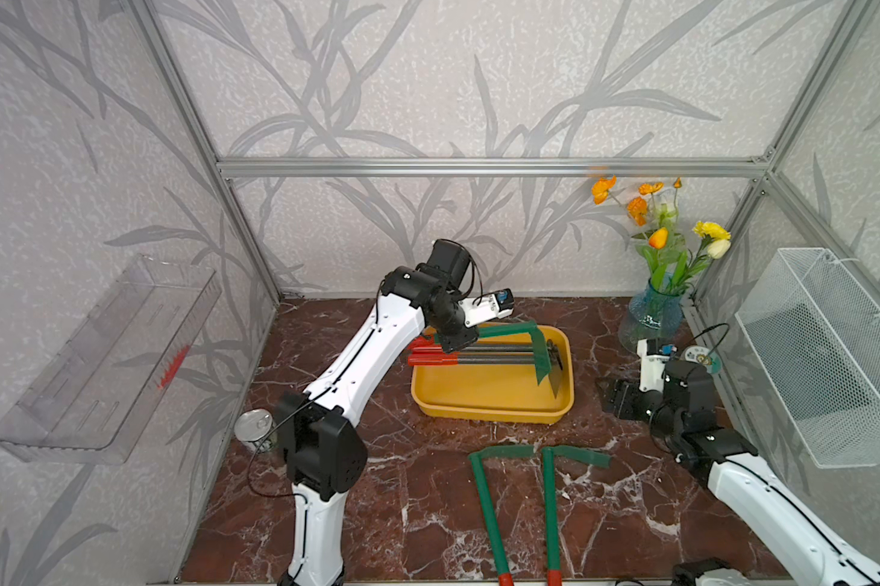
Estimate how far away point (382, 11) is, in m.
0.766
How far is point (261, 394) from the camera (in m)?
1.034
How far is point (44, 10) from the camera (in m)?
0.596
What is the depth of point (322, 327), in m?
1.167
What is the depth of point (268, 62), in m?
0.825
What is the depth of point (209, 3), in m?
0.754
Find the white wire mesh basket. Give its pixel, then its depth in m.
(870, 405), 0.608 m
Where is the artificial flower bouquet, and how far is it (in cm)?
(672, 261), 95.8 cm
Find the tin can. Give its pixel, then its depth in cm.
(255, 427), 91.9 cm
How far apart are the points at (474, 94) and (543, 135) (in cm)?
16.7
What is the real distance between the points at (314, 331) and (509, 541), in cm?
70.6
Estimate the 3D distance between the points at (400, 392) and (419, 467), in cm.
19.1
